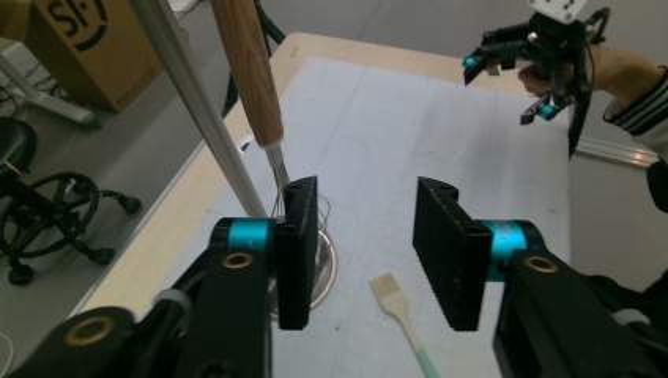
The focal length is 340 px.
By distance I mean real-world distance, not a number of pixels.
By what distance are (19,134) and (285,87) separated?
79.4 cm

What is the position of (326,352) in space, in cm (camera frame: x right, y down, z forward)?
(-0.9, 19.1, 39.8)

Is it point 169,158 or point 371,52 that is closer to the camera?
point 371,52

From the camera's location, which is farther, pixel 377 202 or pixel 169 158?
pixel 169 158

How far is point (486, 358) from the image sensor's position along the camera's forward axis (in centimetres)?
38.6

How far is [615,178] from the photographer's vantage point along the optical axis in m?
1.26

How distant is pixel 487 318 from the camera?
0.41 metres

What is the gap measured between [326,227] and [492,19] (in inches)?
72.88

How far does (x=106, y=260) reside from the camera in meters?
1.13

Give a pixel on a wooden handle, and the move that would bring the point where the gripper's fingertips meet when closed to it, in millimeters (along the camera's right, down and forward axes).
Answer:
(246, 81), offset (-51, -59, 49)

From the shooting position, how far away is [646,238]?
1.12 m

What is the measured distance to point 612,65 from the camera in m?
0.40

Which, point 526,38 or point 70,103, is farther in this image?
point 70,103

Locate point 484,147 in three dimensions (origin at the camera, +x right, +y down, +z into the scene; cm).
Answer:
(24.4, -6.7, 55.5)

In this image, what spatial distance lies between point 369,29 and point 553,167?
155.3cm

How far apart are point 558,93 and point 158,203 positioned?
1265mm

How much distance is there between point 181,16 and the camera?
202.3 centimetres

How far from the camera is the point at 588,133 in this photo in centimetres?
136.0
